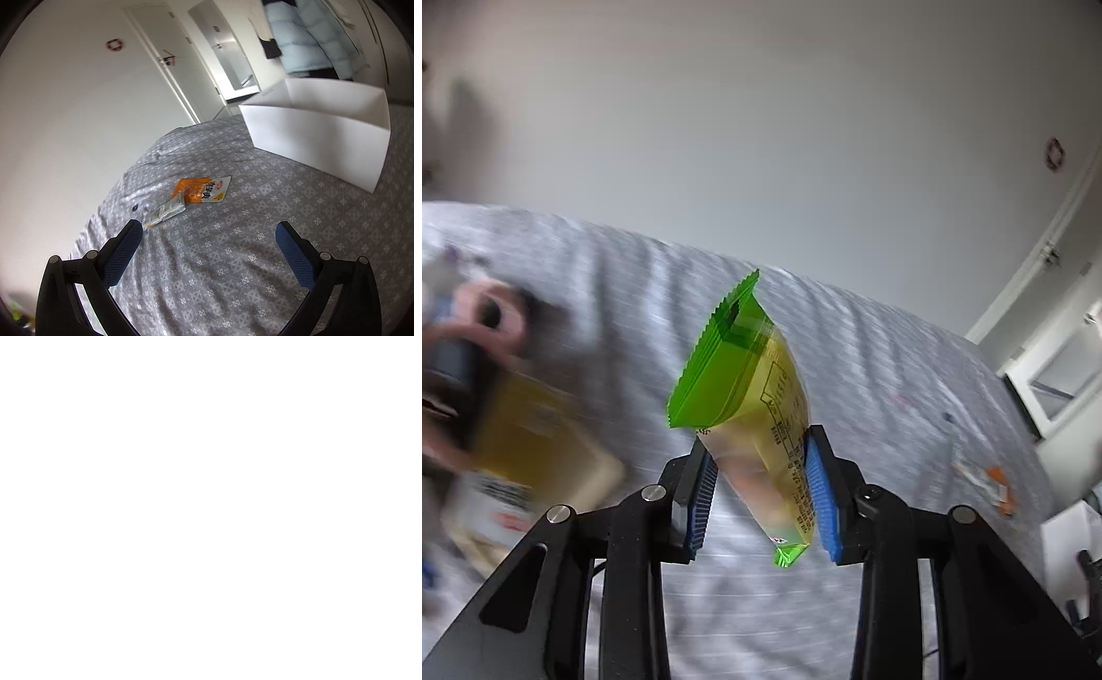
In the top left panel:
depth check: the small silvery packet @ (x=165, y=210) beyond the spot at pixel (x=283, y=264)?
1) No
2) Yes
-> 2
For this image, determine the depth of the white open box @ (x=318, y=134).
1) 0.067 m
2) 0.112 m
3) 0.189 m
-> 3
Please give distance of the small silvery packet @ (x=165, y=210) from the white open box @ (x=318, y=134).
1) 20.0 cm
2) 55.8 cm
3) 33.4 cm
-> 3
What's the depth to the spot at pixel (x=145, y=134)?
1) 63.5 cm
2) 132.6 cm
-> 2
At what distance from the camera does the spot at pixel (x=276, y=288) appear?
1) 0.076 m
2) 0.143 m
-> 2
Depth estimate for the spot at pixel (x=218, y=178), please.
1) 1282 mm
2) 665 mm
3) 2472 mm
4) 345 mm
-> 4
